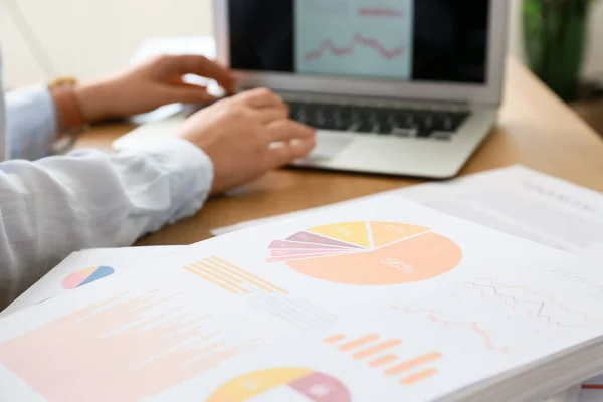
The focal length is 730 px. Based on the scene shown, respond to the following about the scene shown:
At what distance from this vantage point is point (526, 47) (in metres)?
1.94

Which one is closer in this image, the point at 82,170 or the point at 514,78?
the point at 82,170

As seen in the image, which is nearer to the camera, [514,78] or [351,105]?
[351,105]

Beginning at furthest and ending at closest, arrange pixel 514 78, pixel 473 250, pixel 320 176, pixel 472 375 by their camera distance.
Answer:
pixel 514 78
pixel 320 176
pixel 473 250
pixel 472 375

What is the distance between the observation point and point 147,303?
0.41 metres

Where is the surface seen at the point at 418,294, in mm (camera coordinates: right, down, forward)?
(66, 53, 408)

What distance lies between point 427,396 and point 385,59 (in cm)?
68

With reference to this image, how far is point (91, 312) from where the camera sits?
0.41 m

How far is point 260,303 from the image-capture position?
1.33 feet

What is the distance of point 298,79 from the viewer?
0.99 meters

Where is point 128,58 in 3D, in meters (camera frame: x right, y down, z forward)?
(-0.48, -0.40, 2.03)

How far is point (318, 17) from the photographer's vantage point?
961 mm

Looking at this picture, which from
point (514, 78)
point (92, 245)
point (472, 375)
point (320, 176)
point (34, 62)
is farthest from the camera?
point (34, 62)

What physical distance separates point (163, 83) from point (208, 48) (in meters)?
0.24

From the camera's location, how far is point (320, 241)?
490 millimetres

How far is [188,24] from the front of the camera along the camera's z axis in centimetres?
202

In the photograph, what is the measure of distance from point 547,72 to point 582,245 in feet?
4.78

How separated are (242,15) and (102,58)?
1.13 metres

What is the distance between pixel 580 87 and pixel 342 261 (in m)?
1.71

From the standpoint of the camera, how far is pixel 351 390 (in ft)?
1.05

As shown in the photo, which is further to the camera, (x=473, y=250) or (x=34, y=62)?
(x=34, y=62)

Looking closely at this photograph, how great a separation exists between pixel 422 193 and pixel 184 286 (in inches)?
12.7

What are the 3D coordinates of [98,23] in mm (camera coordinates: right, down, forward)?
(-556, -487, 1995)
